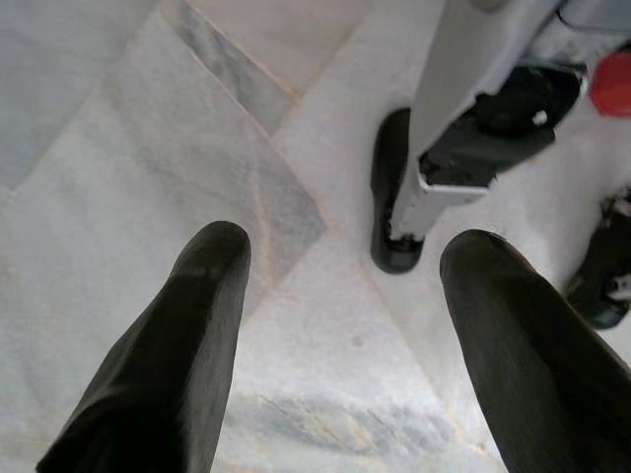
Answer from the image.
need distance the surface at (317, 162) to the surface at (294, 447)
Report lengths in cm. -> 39.4
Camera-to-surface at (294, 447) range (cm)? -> 56.4
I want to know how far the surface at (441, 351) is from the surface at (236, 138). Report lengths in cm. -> 38.5
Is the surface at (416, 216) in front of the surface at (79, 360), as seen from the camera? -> yep
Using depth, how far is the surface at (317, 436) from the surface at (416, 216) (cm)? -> 35.5
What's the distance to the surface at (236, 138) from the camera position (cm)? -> 50.4
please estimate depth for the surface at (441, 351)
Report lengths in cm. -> 53.8
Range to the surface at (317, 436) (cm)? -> 56.1
